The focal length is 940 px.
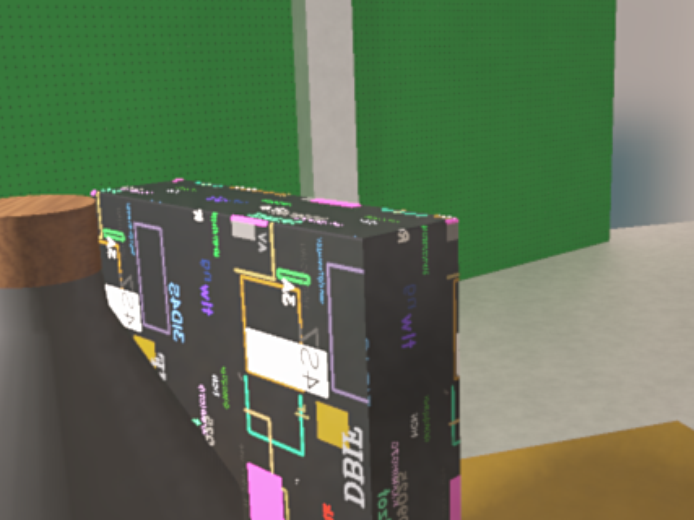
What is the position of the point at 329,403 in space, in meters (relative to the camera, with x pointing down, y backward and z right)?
(0.054, -0.354, -0.007)

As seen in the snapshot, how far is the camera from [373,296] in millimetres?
332

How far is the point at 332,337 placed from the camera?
0.346 meters

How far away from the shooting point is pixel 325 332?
34.8cm

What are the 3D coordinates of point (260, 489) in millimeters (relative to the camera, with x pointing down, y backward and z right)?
(97, -399, -36)

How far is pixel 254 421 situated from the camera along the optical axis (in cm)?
39.3

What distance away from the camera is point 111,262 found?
0.459m

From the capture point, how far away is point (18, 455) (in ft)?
0.669

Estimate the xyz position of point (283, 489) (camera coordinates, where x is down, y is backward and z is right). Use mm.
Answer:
(94, -387, -26)

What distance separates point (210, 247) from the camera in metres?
0.394

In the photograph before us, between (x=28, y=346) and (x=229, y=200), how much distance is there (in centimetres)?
21.3

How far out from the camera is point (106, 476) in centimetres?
20.8

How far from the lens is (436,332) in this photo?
35.8 cm
